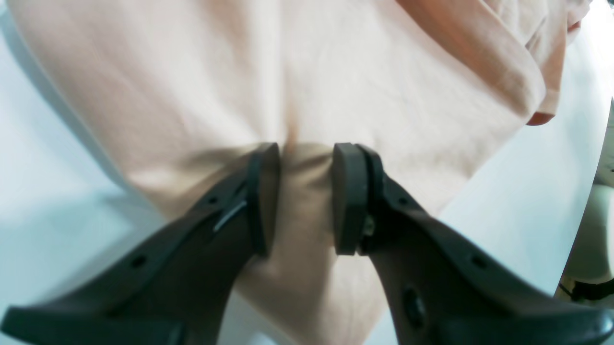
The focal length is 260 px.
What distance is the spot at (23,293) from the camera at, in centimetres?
7.8 cm.

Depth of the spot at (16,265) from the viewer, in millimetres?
Around 78 mm.

